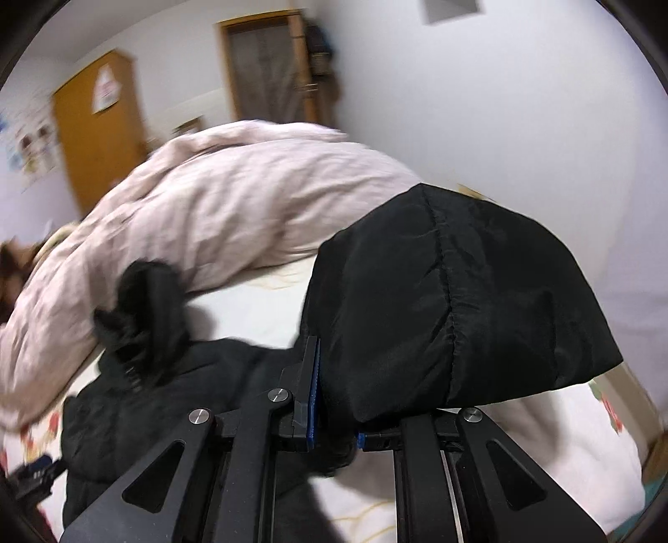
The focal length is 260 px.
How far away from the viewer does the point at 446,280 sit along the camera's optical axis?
8.0cm

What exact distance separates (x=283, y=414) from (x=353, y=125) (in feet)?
7.439

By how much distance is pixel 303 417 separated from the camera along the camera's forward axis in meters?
0.068

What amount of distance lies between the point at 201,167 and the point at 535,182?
1.055 m

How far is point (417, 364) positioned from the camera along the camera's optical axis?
6.9cm

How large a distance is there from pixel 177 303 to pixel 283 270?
23.5 centimetres

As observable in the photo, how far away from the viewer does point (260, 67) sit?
78.58 inches

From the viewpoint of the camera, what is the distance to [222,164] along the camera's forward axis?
478 millimetres

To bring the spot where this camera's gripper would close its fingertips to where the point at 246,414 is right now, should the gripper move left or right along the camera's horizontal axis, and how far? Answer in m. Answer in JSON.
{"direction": "left", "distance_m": 0.026}

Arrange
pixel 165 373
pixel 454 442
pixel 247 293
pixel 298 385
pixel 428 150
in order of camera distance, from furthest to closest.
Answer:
1. pixel 428 150
2. pixel 247 293
3. pixel 165 373
4. pixel 298 385
5. pixel 454 442

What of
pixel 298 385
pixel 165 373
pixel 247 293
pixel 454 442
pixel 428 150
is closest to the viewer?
pixel 454 442

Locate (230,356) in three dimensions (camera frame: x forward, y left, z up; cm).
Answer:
(33.3, 14.4, -10.9)

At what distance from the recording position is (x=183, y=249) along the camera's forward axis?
464 mm

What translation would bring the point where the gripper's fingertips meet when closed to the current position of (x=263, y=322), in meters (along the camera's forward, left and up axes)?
(0.298, 0.120, -0.037)

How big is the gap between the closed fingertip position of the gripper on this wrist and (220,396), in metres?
0.248

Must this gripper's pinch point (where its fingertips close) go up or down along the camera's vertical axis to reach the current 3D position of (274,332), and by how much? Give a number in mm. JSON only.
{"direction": "down", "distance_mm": 49}

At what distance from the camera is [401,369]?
0.071m

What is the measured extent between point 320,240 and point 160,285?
0.319 meters

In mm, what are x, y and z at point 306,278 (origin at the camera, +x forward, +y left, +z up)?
(489, 50, 3)

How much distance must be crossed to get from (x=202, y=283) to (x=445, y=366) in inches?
21.50

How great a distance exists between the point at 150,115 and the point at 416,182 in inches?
107.55

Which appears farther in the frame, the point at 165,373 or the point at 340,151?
the point at 340,151

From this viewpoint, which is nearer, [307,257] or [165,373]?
[165,373]

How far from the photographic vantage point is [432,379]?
0.066m

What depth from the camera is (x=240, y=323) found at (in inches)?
17.13

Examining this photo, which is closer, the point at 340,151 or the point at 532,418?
the point at 532,418

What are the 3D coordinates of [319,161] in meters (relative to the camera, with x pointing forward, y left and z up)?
(0.494, 0.027, 0.245)
